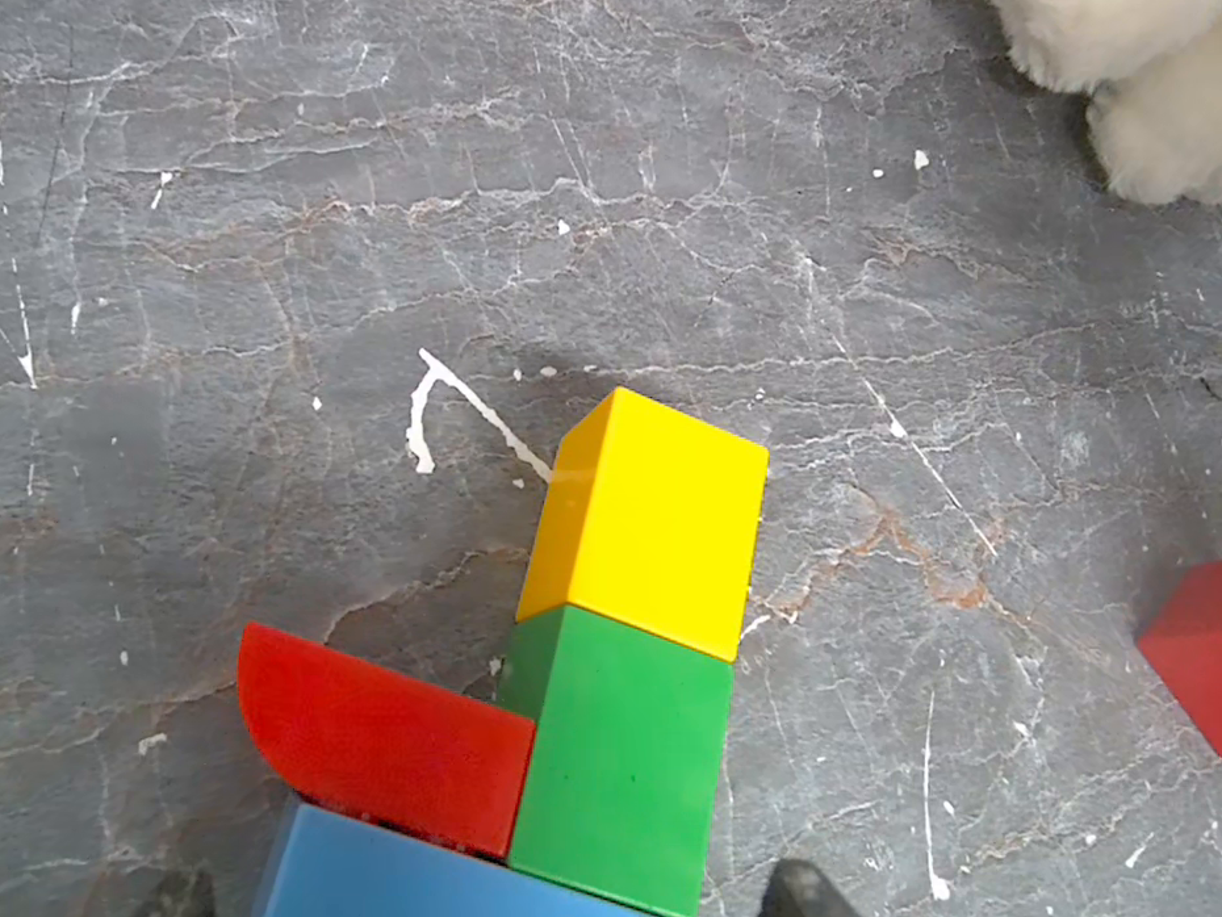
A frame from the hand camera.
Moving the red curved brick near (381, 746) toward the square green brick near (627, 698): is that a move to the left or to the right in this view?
Right
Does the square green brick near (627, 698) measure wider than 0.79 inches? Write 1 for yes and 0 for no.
1
